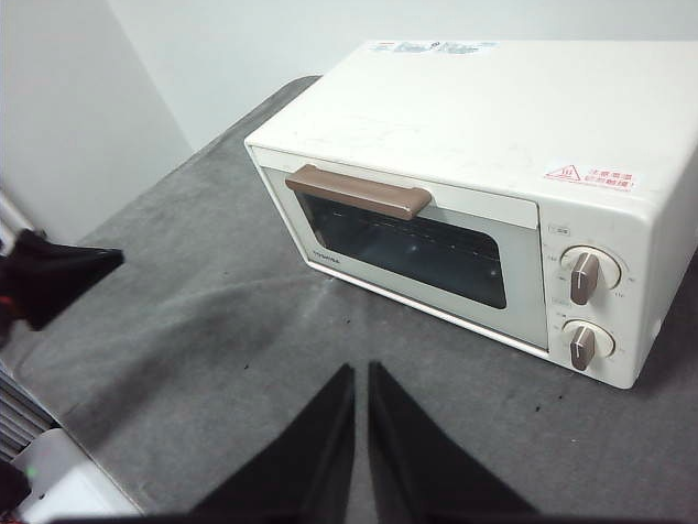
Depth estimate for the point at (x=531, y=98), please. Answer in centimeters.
The camera is 37.8cm from the point at (x=531, y=98).
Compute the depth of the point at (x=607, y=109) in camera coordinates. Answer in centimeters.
Looks like 34.1cm.
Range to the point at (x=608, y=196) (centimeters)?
Depth: 28.2cm.
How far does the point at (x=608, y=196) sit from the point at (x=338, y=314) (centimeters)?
About 33.3cm.
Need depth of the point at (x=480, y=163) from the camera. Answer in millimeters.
I'd estimate 341mm.
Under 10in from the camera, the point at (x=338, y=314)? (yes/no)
no
